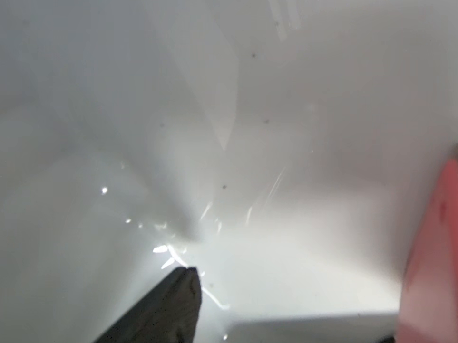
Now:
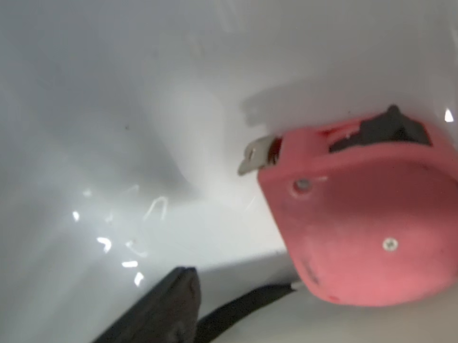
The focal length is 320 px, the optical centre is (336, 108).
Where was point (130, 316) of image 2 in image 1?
on the gripper
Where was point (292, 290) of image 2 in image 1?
out of view
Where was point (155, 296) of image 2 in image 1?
on the gripper
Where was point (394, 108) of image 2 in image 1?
moved
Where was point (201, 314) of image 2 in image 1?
out of view
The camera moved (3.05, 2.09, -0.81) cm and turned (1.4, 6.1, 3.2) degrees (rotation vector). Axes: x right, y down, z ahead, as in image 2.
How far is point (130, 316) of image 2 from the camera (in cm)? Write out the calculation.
Match in image 1: it moves with the camera, so can't triangulate
Depth by eye ≈ 7.4 cm
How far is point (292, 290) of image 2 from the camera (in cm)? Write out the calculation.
Match in image 1: out of view, so can't triangulate
Depth by eye ≈ 13.1 cm
